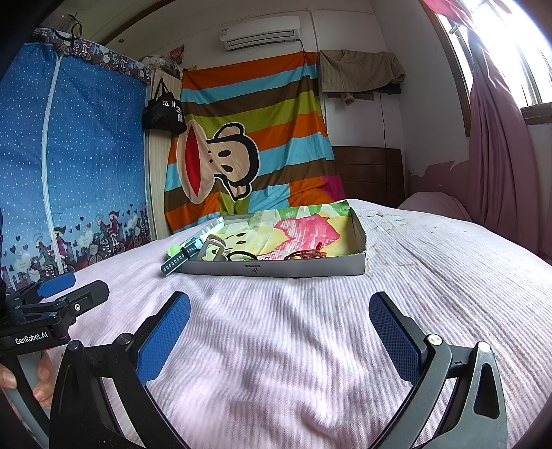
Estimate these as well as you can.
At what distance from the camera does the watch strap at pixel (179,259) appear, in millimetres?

Roughly 327 millimetres.

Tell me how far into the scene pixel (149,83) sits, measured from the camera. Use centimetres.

Roughly 103.4 centimetres.

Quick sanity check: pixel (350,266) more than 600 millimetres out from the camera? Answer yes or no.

No.

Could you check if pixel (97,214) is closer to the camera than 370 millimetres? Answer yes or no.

No.

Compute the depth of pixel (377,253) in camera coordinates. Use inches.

Roughly 12.7 inches.

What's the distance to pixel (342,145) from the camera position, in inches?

Roughly 63.7 inches.

